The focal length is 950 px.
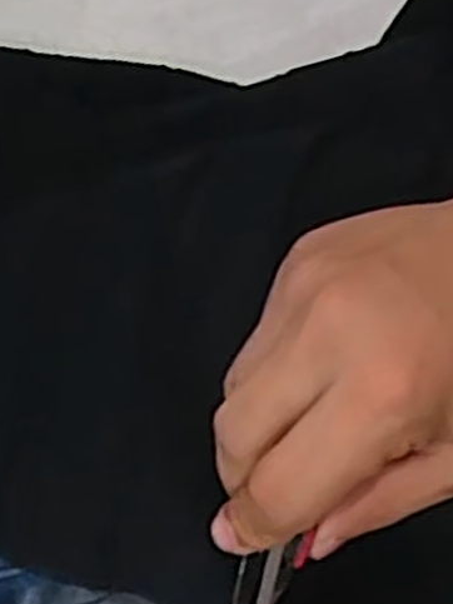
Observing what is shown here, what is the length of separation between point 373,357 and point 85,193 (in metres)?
0.38

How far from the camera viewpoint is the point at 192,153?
0.59m

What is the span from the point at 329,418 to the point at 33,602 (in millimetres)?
158

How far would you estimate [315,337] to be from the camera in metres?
0.26

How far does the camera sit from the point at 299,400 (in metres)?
0.27

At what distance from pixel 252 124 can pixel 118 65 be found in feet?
0.30

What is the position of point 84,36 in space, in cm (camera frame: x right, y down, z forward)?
(-9.2, -17.0, 60.0)

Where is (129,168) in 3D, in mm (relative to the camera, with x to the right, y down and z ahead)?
(-61, -84, 597)

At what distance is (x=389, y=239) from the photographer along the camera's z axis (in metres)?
0.28

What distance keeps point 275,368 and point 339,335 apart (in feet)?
0.08

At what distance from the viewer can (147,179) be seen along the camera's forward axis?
60.3cm

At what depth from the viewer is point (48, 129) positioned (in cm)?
59.0

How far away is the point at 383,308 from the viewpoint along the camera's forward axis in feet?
0.85

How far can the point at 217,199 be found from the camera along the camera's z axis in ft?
2.02

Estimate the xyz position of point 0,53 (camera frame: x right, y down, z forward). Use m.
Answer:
(-0.144, -0.158, 0.596)

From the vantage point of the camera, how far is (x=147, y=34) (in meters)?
0.61
